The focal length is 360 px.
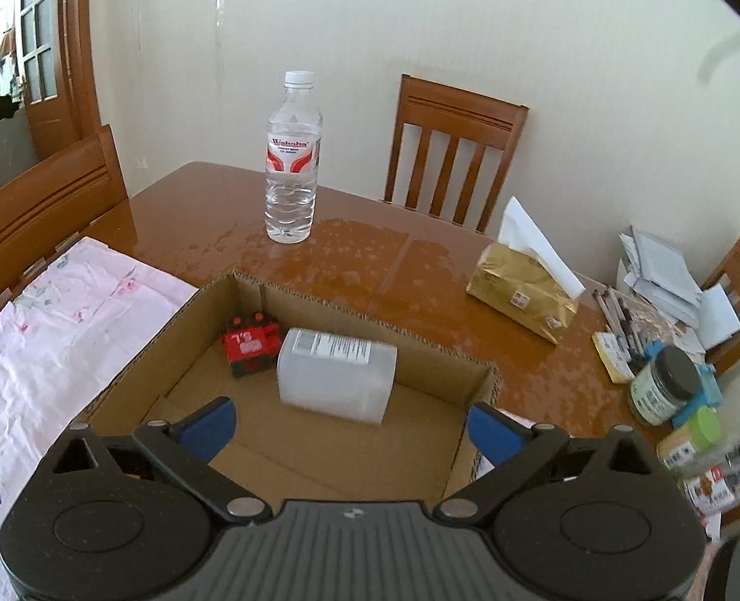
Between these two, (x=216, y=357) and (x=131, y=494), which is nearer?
(x=131, y=494)

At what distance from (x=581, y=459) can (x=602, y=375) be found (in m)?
0.37

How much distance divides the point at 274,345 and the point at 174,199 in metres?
0.39

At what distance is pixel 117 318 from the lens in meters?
0.33

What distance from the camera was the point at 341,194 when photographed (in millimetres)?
573

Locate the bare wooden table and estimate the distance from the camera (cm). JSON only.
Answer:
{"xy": [365, 258], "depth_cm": 46.1}

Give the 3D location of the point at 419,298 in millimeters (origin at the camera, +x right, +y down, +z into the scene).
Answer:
(59, -3, 421)

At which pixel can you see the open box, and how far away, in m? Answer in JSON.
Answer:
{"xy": [481, 374], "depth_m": 0.270}

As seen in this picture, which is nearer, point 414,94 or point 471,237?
point 471,237

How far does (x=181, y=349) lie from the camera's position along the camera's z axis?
27.4cm

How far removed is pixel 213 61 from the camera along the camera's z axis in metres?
1.08

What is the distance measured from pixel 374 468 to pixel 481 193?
1012mm

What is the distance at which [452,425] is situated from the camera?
0.29 metres

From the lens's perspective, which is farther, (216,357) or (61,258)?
(61,258)

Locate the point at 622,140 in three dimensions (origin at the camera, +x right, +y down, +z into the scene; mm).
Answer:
(778, -499, 823)

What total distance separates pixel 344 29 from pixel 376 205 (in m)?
0.79

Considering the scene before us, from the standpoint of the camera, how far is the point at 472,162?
1020 mm

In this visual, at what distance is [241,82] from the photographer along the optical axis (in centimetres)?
111.5

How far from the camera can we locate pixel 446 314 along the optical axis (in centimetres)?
40.7
